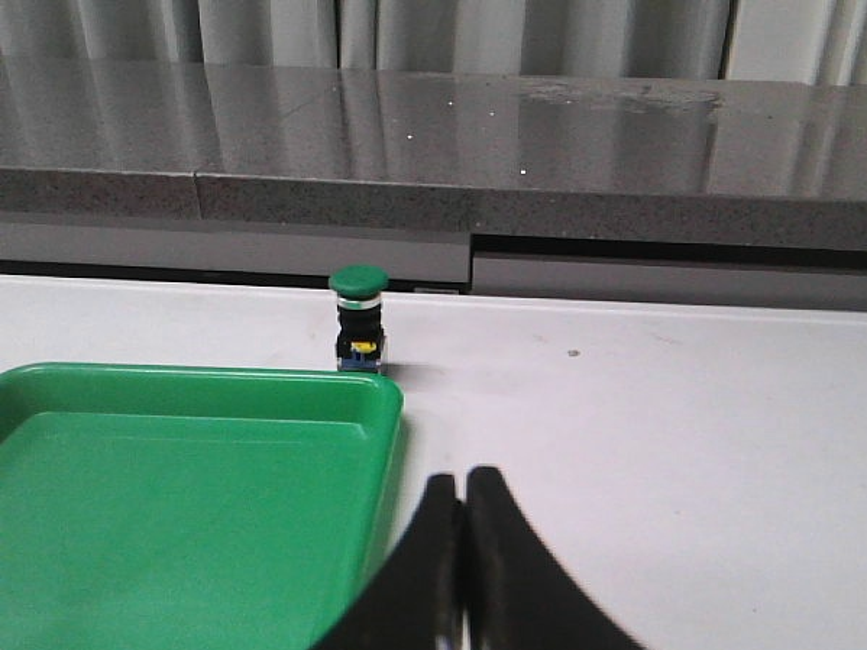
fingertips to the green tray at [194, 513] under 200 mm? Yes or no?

No.

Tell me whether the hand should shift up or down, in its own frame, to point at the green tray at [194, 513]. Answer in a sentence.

Go down.

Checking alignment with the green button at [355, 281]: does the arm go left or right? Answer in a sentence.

Pretty sure it's left.

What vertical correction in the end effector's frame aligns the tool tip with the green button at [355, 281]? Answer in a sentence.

Go 57 mm down.

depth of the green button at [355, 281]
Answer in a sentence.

I'd estimate 447 mm.

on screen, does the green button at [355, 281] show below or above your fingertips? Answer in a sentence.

In the frame, the green button at [355, 281] is above the fingertips.

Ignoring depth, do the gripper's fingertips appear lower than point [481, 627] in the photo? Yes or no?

No.

